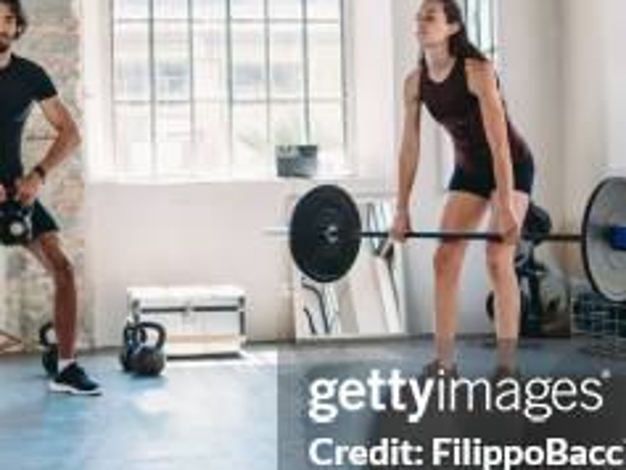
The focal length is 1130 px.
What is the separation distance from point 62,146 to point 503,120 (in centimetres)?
217

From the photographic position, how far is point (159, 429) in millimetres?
4598

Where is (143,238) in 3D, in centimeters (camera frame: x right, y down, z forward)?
(-126, 3, 834)

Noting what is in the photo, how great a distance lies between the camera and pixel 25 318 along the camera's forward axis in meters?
7.74

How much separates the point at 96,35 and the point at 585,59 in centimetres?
371

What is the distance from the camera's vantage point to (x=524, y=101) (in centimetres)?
916

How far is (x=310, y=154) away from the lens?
28.6 feet

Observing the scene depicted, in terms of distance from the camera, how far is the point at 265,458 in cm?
406

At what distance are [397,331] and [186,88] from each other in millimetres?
2547

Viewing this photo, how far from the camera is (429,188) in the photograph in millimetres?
8973

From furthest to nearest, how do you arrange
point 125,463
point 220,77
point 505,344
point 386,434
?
point 220,77 → point 505,344 → point 125,463 → point 386,434

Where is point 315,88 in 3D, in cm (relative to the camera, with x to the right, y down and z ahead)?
(1, -121, 942)

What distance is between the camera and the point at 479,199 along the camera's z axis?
16.7 feet

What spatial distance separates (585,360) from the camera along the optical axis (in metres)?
7.09

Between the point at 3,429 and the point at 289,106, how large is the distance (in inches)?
208

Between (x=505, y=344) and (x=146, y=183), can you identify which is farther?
(x=146, y=183)

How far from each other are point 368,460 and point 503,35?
8.62 meters

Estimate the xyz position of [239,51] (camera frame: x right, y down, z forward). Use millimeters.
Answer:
(-609, -1495, 9236)

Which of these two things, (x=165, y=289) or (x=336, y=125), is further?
(x=336, y=125)

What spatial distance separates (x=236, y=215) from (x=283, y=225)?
0.37 metres

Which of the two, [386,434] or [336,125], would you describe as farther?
[336,125]

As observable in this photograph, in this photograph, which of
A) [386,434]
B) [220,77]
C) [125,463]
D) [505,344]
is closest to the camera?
[386,434]

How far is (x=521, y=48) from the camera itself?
359 inches
